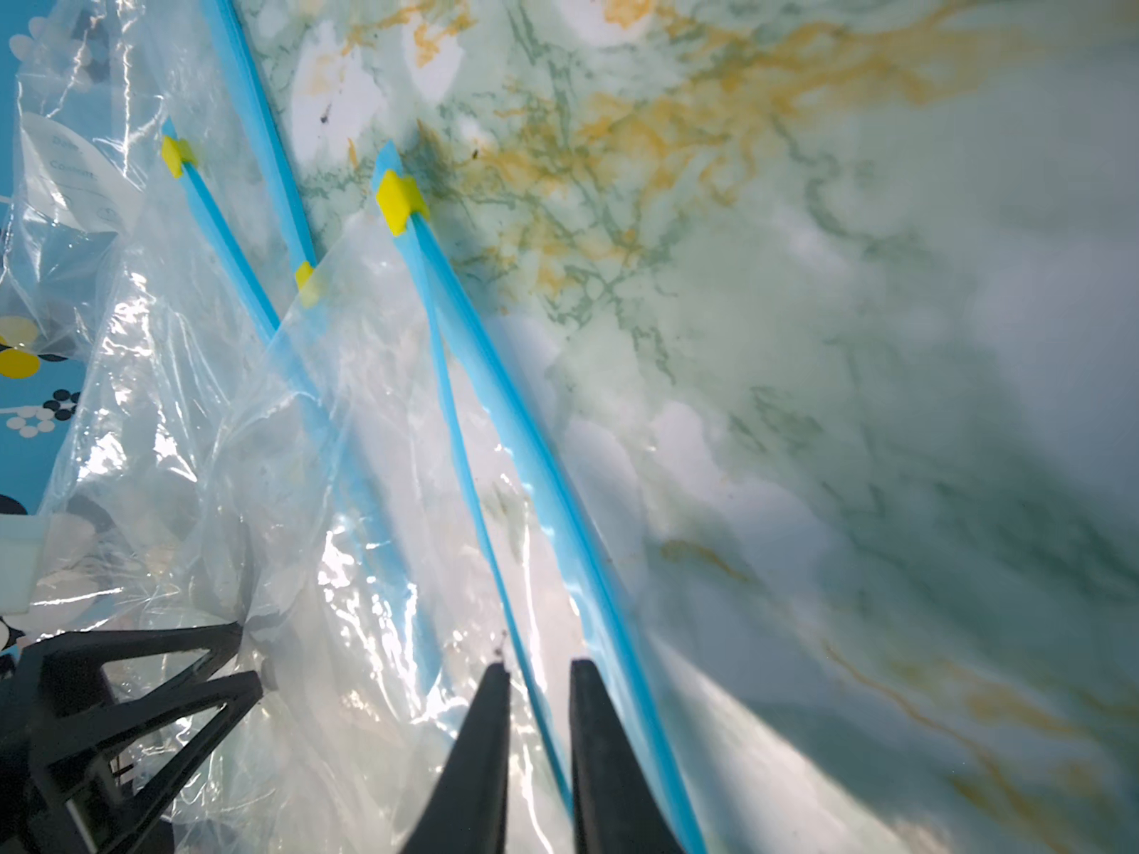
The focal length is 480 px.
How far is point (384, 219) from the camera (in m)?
0.143
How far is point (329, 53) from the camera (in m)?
0.158
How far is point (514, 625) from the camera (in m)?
0.129
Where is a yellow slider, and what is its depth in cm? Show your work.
Position in the image: (399, 201)
Edge pixels: (386, 171), (408, 218)
Size in pixels = sqrt((408 - 386)**2 + (218 - 171)**2) = 52 px
Real size ~ 1.5 cm
Depth = focal length * real size / size in pixels = 480 * 1.5 / 52 = 13.8 cm
